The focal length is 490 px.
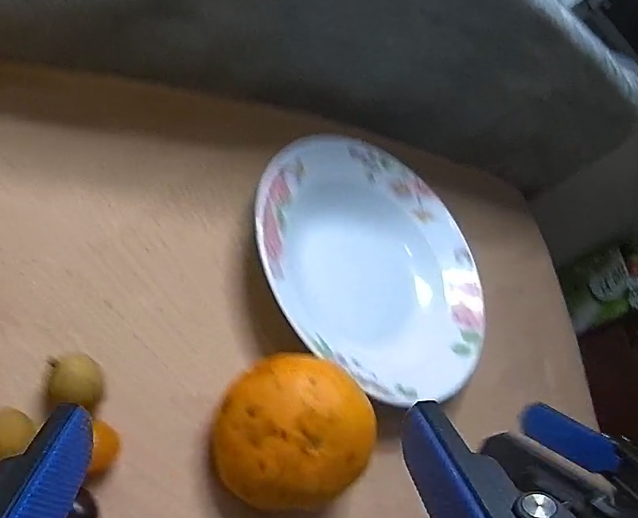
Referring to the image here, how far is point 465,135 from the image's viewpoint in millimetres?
405

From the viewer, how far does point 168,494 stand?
7.62 inches

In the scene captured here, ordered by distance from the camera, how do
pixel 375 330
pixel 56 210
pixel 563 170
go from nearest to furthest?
1. pixel 56 210
2. pixel 375 330
3. pixel 563 170

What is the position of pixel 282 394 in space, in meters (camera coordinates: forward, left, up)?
(0.196, 0.014, -0.056)

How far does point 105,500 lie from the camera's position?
6.95 inches

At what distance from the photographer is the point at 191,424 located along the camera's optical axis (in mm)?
215

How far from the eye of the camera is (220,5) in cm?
22.6

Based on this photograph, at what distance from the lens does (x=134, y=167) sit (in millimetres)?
258

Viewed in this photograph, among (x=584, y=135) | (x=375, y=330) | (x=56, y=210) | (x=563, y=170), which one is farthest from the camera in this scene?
(x=563, y=170)

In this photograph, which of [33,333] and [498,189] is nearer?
[33,333]

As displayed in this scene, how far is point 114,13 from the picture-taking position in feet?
0.678

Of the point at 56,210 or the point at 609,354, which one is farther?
the point at 609,354

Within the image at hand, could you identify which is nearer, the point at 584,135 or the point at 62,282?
the point at 62,282

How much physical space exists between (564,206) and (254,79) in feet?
1.554

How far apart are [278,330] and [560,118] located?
327mm

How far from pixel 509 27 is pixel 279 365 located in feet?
0.887

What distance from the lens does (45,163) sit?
0.227 metres

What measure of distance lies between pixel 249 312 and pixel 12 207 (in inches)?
5.39

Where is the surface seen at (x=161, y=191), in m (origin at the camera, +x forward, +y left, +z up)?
(0.262, 0.087, 0.039)

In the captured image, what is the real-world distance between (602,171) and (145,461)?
560mm

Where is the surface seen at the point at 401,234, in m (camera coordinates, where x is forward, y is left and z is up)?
(0.347, -0.059, 0.017)

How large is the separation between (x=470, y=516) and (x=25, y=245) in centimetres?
21.8

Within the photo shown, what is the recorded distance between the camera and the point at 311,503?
0.193 meters
